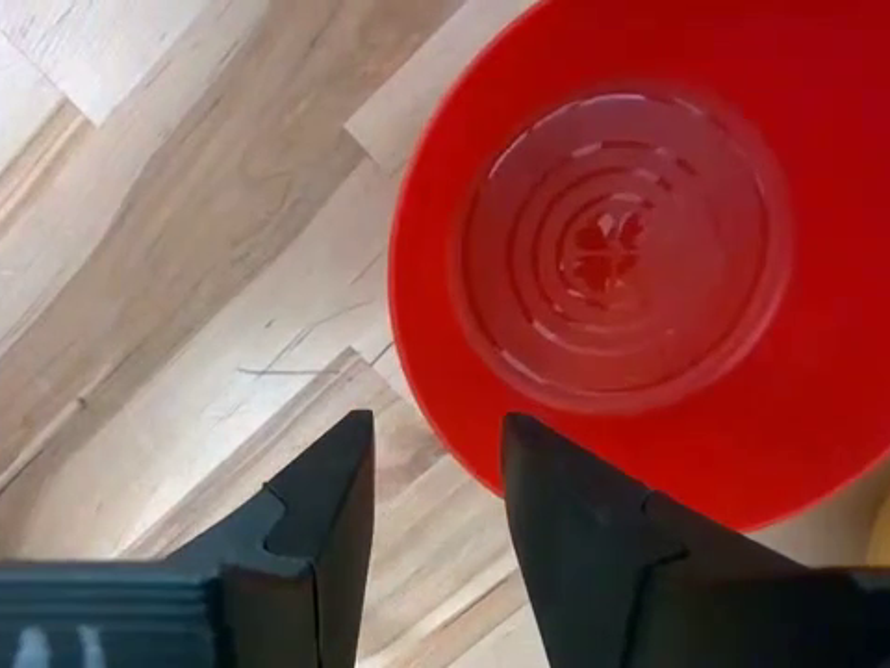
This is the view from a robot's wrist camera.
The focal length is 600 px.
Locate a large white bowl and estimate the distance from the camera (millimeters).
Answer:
I can't spot any large white bowl.
